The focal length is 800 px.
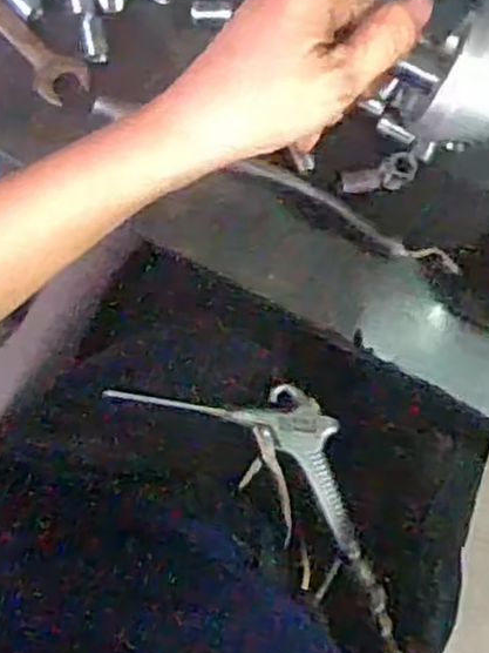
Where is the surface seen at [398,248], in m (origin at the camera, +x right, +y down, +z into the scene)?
(0.091, -0.048, 0.498)

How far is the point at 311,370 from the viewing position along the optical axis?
2.022ft

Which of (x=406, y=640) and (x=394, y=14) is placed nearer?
(x=394, y=14)

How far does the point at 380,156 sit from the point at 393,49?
0.563 ft

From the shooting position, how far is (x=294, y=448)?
0.61 metres

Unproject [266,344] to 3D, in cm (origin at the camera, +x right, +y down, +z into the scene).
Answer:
(1.6, 1.3, 61.2)

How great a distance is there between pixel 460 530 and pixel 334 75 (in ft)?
1.35

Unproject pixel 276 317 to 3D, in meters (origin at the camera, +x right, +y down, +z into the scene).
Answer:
(0.023, -0.007, 0.614)

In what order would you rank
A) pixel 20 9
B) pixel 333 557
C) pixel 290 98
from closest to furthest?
1. pixel 290 98
2. pixel 20 9
3. pixel 333 557

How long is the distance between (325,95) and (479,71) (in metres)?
0.06

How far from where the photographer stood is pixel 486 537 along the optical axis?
120.0 centimetres

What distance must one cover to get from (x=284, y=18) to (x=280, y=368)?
0.34 metres

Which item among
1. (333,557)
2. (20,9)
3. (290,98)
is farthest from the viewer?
(333,557)

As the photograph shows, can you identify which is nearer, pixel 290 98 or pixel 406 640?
pixel 290 98

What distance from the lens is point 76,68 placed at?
0.48 meters

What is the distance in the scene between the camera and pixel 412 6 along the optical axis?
1.091ft

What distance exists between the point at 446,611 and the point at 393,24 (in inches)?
17.71

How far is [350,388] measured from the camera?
0.62 m

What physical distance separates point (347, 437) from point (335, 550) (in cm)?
8.1

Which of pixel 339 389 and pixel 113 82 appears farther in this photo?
pixel 339 389

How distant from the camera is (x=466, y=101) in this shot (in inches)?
13.00

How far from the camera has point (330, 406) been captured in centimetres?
61.8

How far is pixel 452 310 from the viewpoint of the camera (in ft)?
1.70
